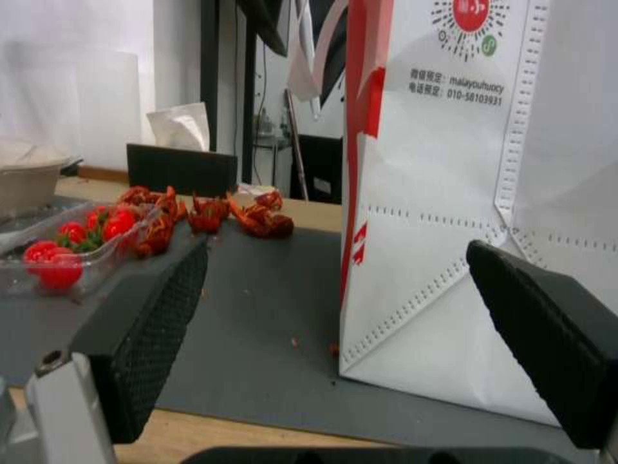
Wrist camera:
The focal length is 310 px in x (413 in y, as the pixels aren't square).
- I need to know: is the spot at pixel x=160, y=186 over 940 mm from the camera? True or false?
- False.
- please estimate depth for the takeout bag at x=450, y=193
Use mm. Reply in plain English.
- The depth is 188 mm.
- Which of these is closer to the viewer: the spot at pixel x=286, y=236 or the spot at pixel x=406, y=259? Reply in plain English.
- The spot at pixel x=406, y=259 is closer to the camera.
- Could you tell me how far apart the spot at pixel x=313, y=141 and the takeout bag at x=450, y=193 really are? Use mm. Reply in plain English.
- Around 2618 mm, point to point.
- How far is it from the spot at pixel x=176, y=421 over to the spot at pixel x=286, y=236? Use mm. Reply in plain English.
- Around 341 mm, point to point.
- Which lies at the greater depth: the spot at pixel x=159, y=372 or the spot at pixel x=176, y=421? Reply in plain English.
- The spot at pixel x=176, y=421 is deeper.
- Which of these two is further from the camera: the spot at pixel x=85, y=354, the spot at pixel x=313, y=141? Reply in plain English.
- That's the spot at pixel x=313, y=141.
